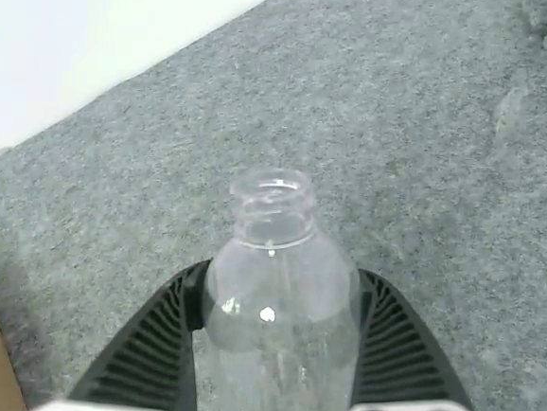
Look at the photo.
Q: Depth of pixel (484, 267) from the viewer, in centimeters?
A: 21.9
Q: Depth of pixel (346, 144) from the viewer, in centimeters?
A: 29.4
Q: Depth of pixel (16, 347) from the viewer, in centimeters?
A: 29.1
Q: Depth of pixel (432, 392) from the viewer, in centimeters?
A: 8.1
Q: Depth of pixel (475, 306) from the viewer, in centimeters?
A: 21.1
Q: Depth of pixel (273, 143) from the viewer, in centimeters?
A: 31.8
